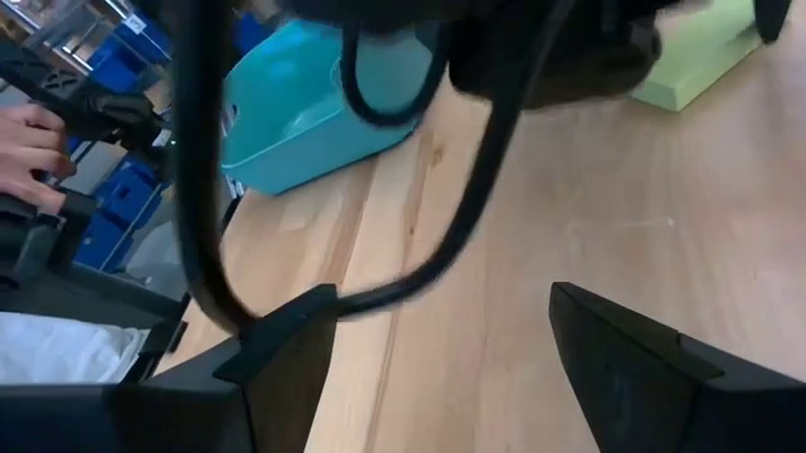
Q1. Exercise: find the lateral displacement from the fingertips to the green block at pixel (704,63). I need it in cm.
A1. About 12.8 centimeters right, I think.

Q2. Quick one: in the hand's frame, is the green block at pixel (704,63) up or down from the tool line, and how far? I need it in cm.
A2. It's 6.1 centimeters up.

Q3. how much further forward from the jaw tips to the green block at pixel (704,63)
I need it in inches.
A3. Approximately 4.2 inches.

